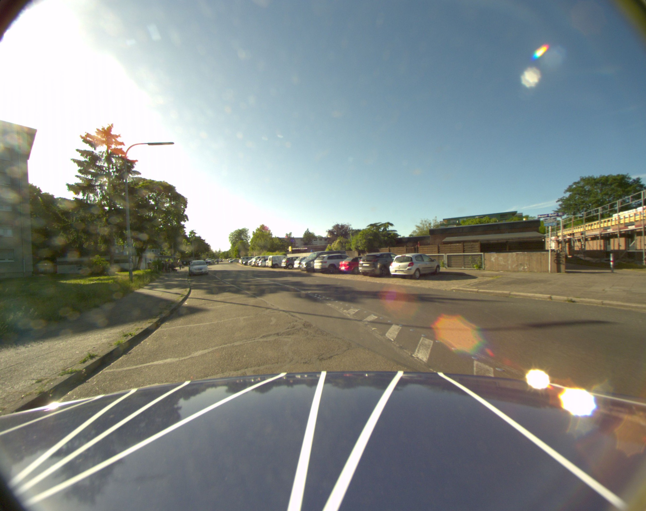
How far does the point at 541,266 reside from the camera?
12718 mm

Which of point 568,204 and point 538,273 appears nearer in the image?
point 538,273

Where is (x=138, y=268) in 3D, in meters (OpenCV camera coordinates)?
(-26.67, 1.47, 32.55)

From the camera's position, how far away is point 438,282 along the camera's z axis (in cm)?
1231

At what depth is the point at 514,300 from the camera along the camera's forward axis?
7764 mm

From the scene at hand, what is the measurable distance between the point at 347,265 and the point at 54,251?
206 feet

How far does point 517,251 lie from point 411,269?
8005mm

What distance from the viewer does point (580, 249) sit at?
2415 centimetres

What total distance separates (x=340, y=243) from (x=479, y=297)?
22080mm

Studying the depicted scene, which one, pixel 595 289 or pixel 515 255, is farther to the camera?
pixel 515 255

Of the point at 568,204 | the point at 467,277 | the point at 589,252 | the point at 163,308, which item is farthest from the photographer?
the point at 568,204

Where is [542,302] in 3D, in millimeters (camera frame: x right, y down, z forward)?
(6896, 1405, 7174)

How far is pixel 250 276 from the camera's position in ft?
64.9

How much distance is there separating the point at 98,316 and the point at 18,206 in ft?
105

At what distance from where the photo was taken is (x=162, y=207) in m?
29.9

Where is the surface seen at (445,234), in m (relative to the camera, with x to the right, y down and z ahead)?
(10.98, -2.14, 20.46)

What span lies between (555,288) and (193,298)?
1472cm

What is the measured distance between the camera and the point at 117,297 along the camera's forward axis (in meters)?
9.24

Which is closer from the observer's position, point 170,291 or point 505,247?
point 170,291

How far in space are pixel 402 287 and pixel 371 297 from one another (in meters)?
3.04

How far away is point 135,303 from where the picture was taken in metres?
8.83

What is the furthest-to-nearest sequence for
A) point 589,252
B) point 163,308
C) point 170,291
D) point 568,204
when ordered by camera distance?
point 568,204 > point 589,252 > point 170,291 > point 163,308

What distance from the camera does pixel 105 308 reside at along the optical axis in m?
7.77
